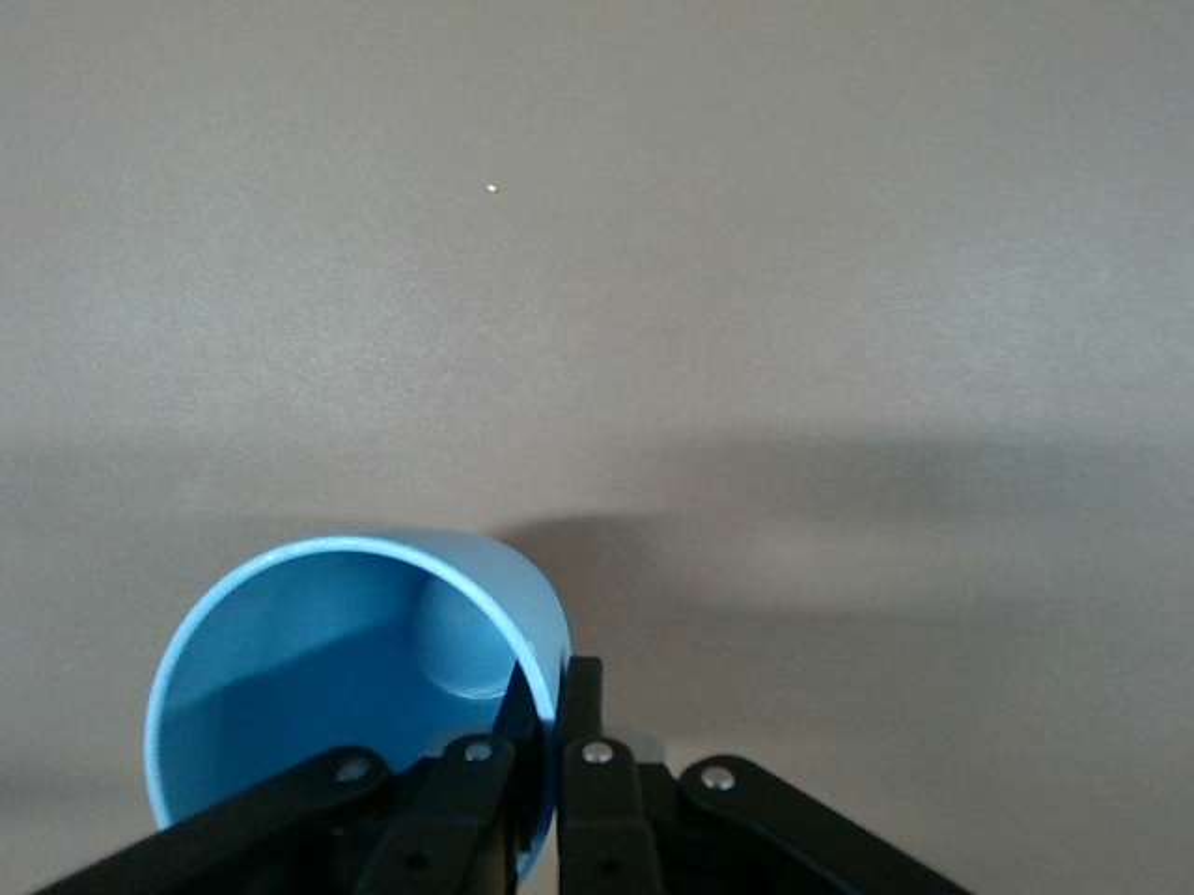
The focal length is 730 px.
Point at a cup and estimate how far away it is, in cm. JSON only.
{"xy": [375, 642], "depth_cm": 20.1}
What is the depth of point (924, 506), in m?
0.248
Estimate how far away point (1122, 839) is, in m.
0.253
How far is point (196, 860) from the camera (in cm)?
9.2
